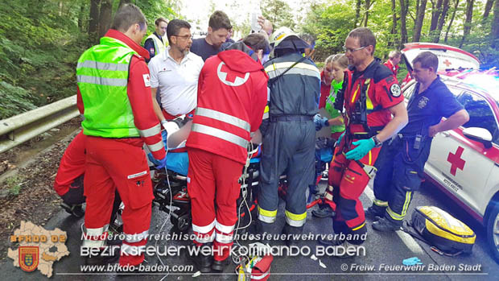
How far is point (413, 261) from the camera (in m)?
3.031
